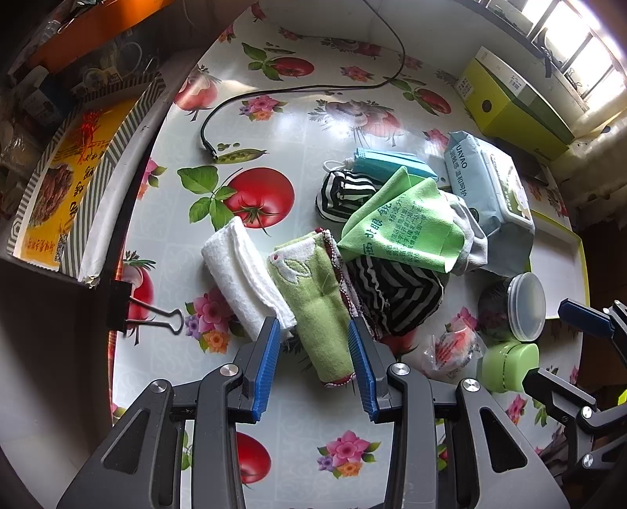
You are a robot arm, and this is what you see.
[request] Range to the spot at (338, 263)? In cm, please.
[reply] 17.7
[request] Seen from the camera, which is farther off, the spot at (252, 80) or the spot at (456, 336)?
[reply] spot at (252, 80)
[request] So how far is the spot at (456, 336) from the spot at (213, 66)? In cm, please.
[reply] 42.7
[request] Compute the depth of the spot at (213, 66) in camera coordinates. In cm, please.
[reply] 22.8
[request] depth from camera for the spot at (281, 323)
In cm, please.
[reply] 16.5
